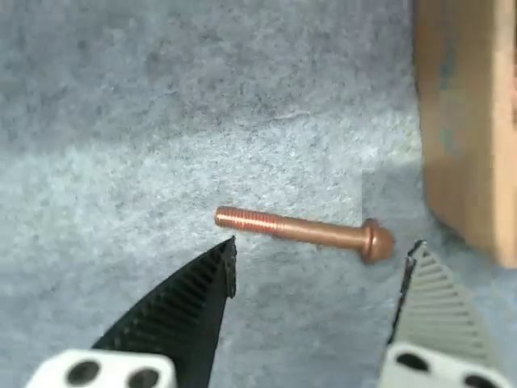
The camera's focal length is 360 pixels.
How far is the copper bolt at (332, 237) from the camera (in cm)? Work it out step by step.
Physical size ≈ 7.3 cm
Opposite edges: (227, 228), (394, 243)
Size in pixels = √((394 - 227)² + (243 - 228)²) = 168 px
Depth = focal length × physical size / size in pixels = 360 × 7.3 / 168 = 15.6 cm
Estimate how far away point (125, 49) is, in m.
0.139
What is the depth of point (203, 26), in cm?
13.6
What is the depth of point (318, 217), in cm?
16.1
